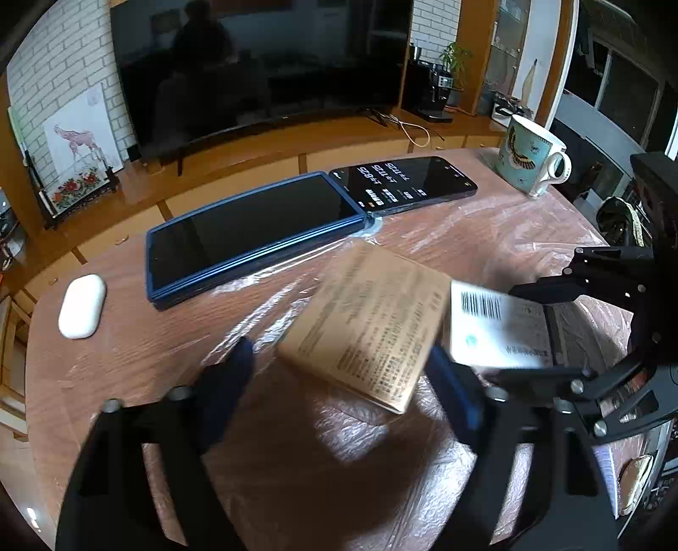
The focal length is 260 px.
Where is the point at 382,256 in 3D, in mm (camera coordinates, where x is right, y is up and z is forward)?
(18, 8, 103)

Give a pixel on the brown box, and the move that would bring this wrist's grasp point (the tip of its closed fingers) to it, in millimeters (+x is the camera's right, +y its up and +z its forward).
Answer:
[369,326], offset (11, 18, -46)

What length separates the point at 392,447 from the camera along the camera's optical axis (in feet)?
0.35

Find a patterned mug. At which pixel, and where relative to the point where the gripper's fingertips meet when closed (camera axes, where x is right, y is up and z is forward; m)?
[532,157], offset (0.234, 0.178, 0.091)

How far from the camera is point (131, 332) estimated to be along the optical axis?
13.2 cm

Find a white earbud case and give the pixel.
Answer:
(81, 306)

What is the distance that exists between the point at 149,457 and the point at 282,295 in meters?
0.13

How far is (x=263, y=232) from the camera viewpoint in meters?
0.17

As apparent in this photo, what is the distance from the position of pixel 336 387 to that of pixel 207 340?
0.10 m

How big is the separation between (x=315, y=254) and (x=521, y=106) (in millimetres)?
2218

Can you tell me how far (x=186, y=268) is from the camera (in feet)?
0.48

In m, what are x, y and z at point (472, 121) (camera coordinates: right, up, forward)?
(0.945, 1.084, 1.394)

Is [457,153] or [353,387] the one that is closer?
[353,387]

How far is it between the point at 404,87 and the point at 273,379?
157.5 centimetres

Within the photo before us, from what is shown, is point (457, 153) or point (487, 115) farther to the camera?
point (487, 115)

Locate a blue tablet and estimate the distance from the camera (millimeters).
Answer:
[254,237], 163 millimeters

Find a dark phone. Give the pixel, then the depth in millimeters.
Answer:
(407,180), 225 millimeters

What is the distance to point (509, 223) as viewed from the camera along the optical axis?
213 millimetres

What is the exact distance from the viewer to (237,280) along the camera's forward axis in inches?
6.33

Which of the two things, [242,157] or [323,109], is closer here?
[242,157]

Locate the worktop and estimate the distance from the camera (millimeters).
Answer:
(127, 352), 124 millimeters

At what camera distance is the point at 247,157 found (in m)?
0.84

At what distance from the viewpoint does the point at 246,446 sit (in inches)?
4.05
